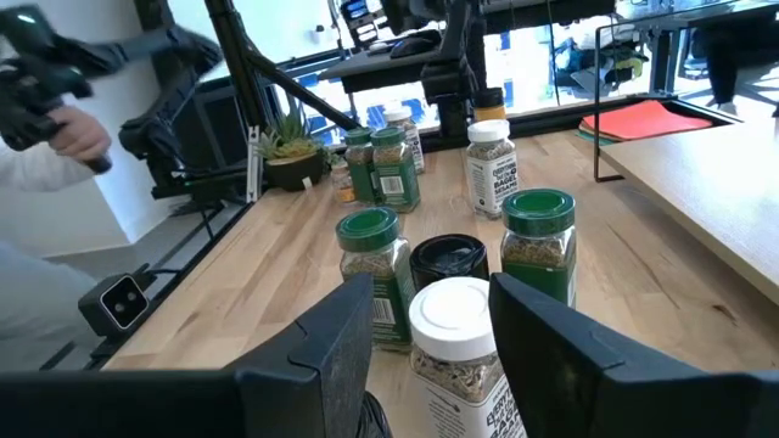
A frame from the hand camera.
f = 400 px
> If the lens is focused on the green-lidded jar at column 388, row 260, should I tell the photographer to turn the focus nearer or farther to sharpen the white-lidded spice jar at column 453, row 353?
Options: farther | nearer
nearer
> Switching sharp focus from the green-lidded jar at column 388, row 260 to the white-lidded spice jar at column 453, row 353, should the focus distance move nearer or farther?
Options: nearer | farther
nearer
